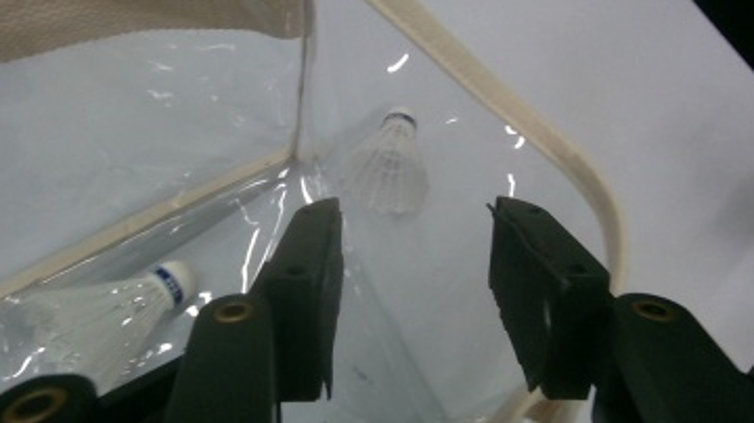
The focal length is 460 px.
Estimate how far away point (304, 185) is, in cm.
32.4
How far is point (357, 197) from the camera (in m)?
0.33
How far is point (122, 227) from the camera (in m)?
0.28
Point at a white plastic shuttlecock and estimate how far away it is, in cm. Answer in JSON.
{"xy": [386, 176], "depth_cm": 34.3}
